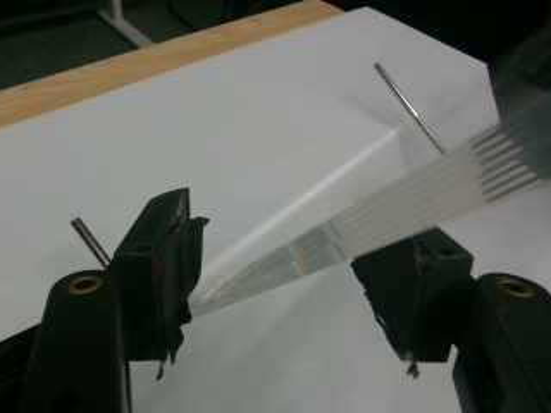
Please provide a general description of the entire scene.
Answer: Two dark gripper jaws, each with a thin metal rod nearby, extend over a white sheet lying on a wooden surface. A translucent, flexible strip with fine lengthwise lines reaches from the right side to the area between the jaws. The background beyond the surface is dark.
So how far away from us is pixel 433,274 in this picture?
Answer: About 8 cm
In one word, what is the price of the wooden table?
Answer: Unknown
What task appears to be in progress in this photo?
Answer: The gripper appears to be handling or preparing to grasp a translucent, flexible strip.
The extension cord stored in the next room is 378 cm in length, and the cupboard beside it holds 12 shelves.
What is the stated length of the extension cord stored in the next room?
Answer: The stated length of the extension cord is 378 cm.
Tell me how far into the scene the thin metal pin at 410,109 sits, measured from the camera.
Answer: About 40 cm
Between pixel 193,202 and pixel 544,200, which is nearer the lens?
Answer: Pixel 193,202
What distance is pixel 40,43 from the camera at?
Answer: About 150 cm
